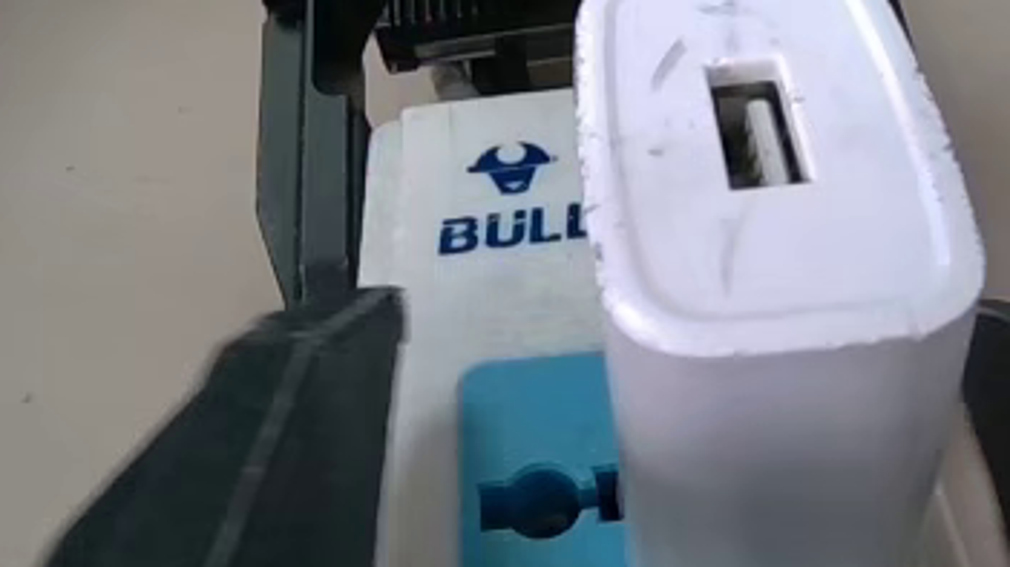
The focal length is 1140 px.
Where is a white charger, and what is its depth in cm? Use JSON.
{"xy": [784, 309], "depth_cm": 7.7}
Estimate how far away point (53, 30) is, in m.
0.231
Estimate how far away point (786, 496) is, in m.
0.083
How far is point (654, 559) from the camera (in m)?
0.088
